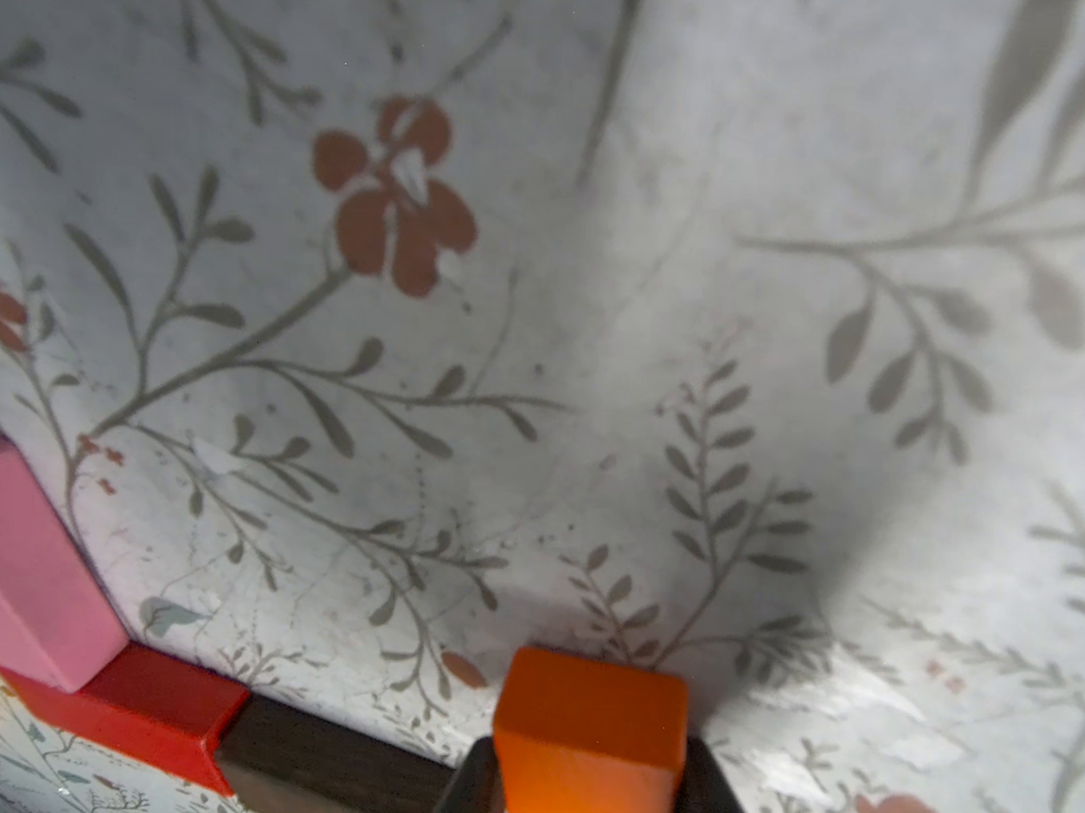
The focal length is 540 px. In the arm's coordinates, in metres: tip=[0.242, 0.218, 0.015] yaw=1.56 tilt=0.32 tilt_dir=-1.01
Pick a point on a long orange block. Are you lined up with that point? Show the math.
Long orange block: at (589, 769)
Spot straight below the gripper: (605, 758)
Error right in the picture ≈ 0.000 m
Error up in the picture ≈ 0.012 m (measured parallel to the ground, though from here the point appears below the landing spot)
Picture right, in the arm's axes = (cos(yaw), sin(yaw)) = (cos(1.56), sin(1.56)) = (0.011, 1.000)
Picture up, in the arm's axes = (-sin(yaw), cos(yaw)) = (-1.000, 0.011)
Move = error right × picture right + error up × picture up = 0.000 × (0.011, 1.000) + 0.012 × (-1.000, 0.011) = (-0.012, 0.000) m
New position = tip + move = (0.242, 0.218) + (-0.012, 0.000) = (0.230, 0.218) m
Distance to move = √((-0.012)² + 0.000²) = 0.012 m
Lined up (within 0.02 m)? 0.012 < 0.02, so yes
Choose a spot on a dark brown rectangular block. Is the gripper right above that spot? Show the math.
Dark brown rectangular block: at (330, 778)
Spot straight below the gripper: (605, 758)
Error right in the picture ≈ -0.065 m
Error up in the picture ≈ -0.035 m
Picture right, in the arm's axes = (cos(yaw), sin(yaw)) = (cos(1.56), sin(1.56)) = (0.011, 1.000)
Picture up, in the arm's axes = (-sin(yaw), cos(yaw)) = (-1.000, 0.011)
Move = error right × picture right + error up × picture up = -0.065 × (0.011, 1.000) + (-0.035) × (-1.000, 0.011) = (0.034, -0.065) m
New position = tip + move = (0.242, 0.218) + (0.034, -0.065) = (0.276, 0.153) m
Distance to move = √(0.034² + (-0.065)²) = 0.073 m
Lined up (within 0.02 m)? 0.073 ≥ 0.02, so no
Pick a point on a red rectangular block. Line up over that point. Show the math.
Red rectangular block: at (131, 712)
Spot straight below the gripper: (605, 758)
Error right in the picture ≈ -0.115 m
Error up in the picture ≈ -0.025 m (measured parallel to the ground, though from here the point appears above the landing spot)
Picture right, in the arm's axes = (cos(yaw), sin(yaw)) = (cos(1.56), sin(1.56)) = (0.011, 1.000)
Picture up, in the arm's axes = (-sin(yaw), cos(yaw)) = (-1.000, 0.011)
Move = error right × picture right + error up × picture up = -0.115 × (0.011, 1.000) + (-0.025) × (-1.000, 0.011) = (0.024, -0.115) m
New position = tip + move = (0.242, 0.218) + (0.024, -0.115) = (0.266, 0.103) m
Distance to move = √(0.024² + (-0.115)²) = 0.117 m
Lined up before the move (within 0.02 m)? 0.117 ≥ 0.02, so no
